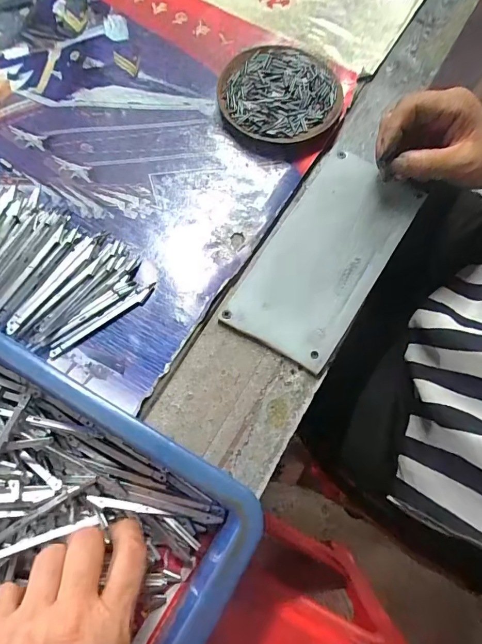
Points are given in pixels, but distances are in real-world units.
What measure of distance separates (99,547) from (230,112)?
1.193ft

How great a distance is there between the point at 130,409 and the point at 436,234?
1.279 ft

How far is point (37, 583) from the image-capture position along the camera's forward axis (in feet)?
0.703

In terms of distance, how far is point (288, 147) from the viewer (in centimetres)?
37.0

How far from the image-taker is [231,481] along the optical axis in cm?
22.9

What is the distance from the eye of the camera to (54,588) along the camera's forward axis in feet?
0.694

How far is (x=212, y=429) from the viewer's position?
12.11 inches

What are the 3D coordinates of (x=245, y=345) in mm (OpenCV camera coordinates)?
(4, 19, 327)

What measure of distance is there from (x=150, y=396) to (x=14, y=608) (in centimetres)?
14.5

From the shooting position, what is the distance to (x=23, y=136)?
0.374 metres

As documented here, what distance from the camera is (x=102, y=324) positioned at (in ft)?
1.066

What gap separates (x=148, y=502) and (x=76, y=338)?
0.138m

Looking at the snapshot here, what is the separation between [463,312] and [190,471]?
280 mm

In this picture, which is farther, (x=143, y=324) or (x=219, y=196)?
(x=219, y=196)

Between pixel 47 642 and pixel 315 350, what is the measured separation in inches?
9.30

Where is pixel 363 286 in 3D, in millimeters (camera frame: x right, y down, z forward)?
(102, -30, 336)

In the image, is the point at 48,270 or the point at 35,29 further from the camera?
the point at 35,29

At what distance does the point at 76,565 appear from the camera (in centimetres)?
22.2

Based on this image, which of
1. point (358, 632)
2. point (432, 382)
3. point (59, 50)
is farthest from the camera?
point (358, 632)

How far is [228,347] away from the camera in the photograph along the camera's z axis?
1.070 feet

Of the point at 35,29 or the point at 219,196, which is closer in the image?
the point at 219,196

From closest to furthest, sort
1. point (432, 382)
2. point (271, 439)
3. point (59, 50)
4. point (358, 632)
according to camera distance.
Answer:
point (271, 439) < point (432, 382) < point (59, 50) < point (358, 632)

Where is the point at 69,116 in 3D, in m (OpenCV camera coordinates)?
(-0.162, -0.195, 0.381)
